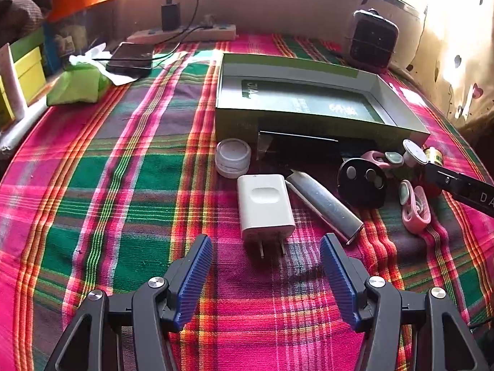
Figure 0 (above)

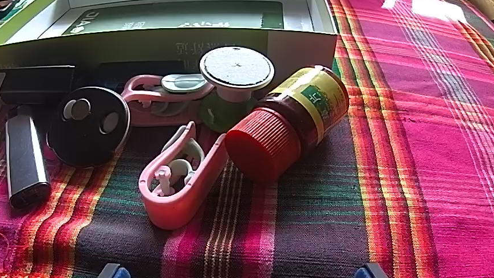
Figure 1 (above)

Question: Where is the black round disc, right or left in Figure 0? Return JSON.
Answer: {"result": "right"}

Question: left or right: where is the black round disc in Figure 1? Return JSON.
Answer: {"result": "left"}

